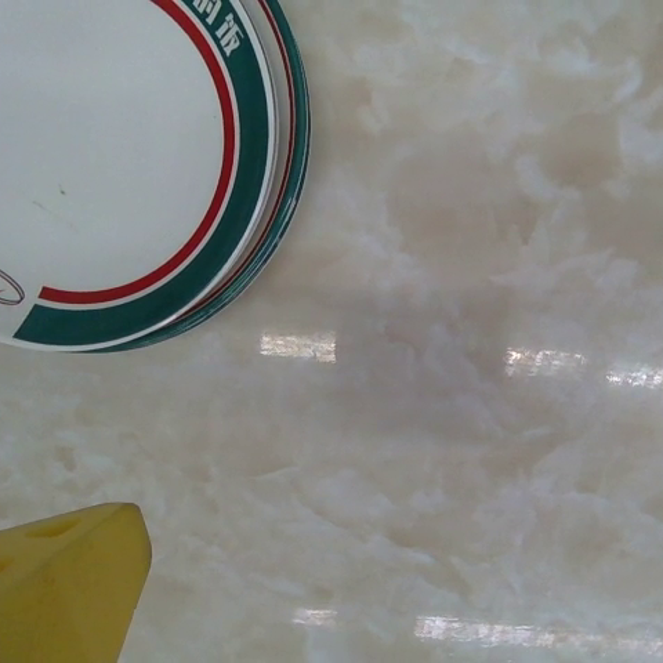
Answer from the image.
> How far away is the round plate at 127,165 from the hand's fingertips?
A: 0.22 m
B: 0.13 m
A
